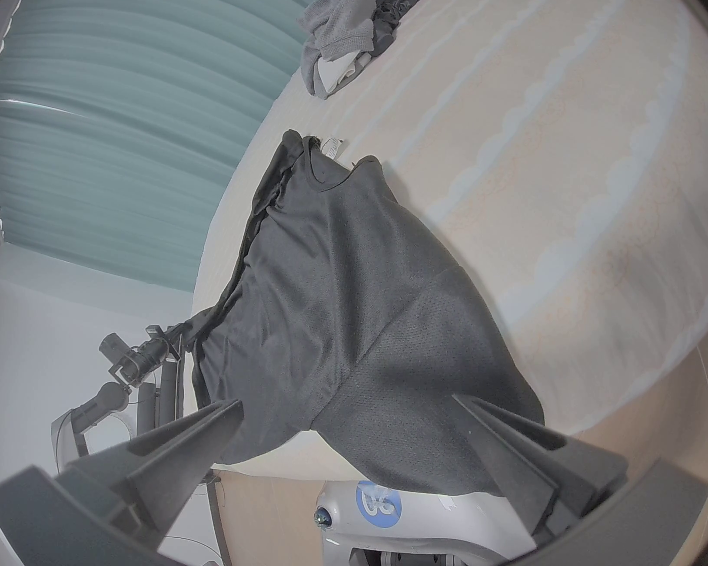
Operator: the depth at the spot at pixel <250, 335>?
Robot: The distance from the camera to the spot at pixel <250, 335> comes out to 30.8 cm.
Operator: the depth at the spot at pixel <199, 155>?
Robot: The distance from the camera to the spot at pixel <199, 155> comes out to 127.5 cm.
Operator: the depth at the spot at pixel <358, 347>?
Robot: The distance from the camera to the spot at pixel <358, 347> comes out to 15.0 cm.
Operator: the depth at the spot at pixel <363, 404>?
Robot: The distance from the camera to the spot at pixel <363, 404> comes out to 13.1 cm.
Operator: the depth at the spot at pixel <301, 219>?
Robot: The distance from the camera to the spot at pixel <301, 219> comes out to 25.9 cm.
Operator: the depth at the spot at pixel <408, 311>?
Robot: The distance from the camera to the spot at pixel <408, 311> comes out to 12.8 cm.
Operator: Distance, the spot at pixel <250, 335> to the spot at pixel <363, 404>?
Robot: The actual distance between the spot at pixel <250, 335> and the spot at pixel <363, 404> is close to 23.8 cm.
Operator: Range to the spot at pixel <439, 154>?
Robot: The photo places the spot at pixel <439, 154> at a depth of 14.9 cm.
